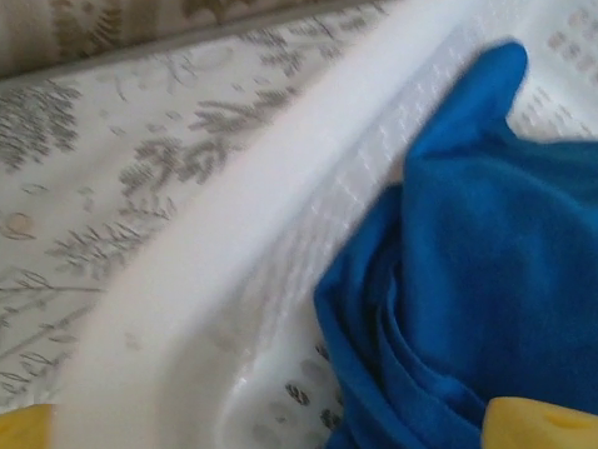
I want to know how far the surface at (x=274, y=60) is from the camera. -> 239mm
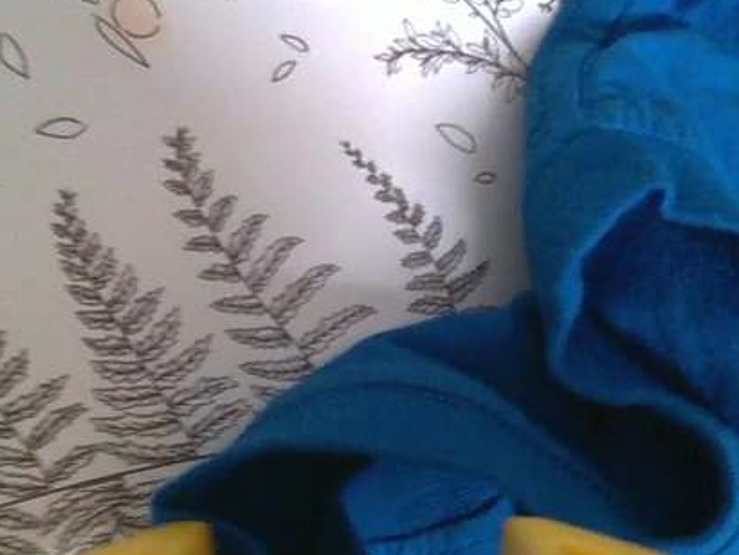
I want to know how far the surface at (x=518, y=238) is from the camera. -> 135mm
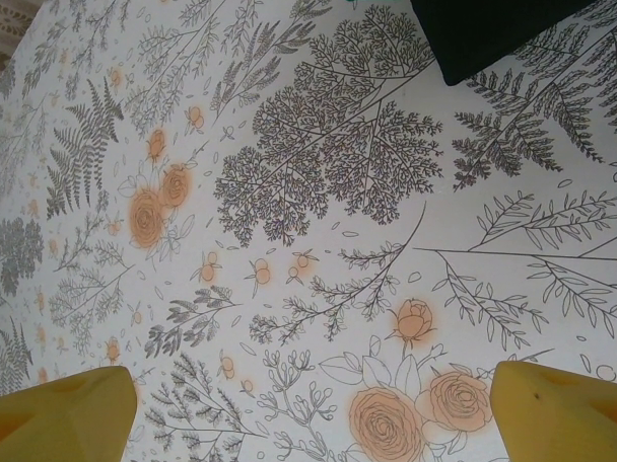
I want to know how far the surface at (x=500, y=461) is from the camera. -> 164mm
